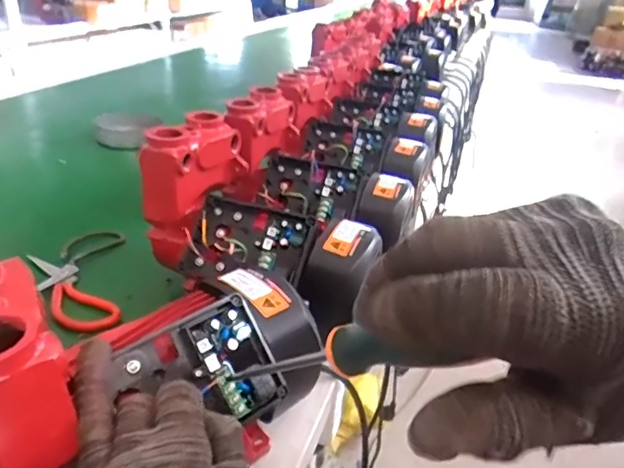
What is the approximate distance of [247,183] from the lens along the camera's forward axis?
0.693 meters

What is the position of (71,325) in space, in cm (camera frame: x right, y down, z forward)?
(-26.0, 9.9, 57.6)

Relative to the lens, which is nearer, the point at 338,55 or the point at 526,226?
the point at 526,226

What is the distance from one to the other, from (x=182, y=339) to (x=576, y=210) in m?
0.280

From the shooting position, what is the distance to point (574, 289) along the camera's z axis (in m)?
0.165

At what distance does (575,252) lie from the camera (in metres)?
0.176

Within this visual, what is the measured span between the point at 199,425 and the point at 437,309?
18.9 cm

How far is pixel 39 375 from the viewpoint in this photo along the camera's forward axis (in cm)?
27.2

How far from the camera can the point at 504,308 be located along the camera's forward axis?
6.01 inches

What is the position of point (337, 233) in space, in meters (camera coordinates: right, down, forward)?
(0.026, 0.000, 0.544)

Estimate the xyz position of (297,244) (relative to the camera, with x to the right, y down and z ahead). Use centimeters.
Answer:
(-1.4, 1.1, 52.2)

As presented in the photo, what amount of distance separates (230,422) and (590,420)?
21.9cm

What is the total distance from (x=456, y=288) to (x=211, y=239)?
422mm

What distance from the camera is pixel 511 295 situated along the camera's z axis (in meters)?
0.154

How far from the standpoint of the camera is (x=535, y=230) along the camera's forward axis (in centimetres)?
18.6

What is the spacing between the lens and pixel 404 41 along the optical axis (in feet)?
5.378

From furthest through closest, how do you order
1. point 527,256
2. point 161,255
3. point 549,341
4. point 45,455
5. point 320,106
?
point 320,106
point 161,255
point 45,455
point 527,256
point 549,341

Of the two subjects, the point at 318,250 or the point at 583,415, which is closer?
the point at 583,415

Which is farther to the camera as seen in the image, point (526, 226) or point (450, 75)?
point (450, 75)

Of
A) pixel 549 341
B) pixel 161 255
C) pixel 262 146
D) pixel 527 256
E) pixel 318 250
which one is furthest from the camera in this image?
pixel 262 146

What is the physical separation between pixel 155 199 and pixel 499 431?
447 millimetres

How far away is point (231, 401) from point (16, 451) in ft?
0.446

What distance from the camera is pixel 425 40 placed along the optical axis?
1.804 meters
